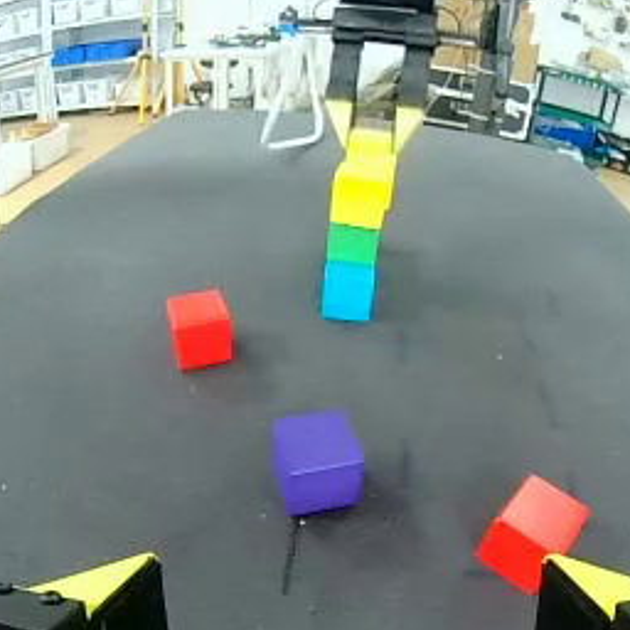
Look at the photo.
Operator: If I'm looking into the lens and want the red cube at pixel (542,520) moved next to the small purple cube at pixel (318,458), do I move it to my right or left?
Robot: Right
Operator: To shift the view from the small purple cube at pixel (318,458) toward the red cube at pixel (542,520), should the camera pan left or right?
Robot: Right
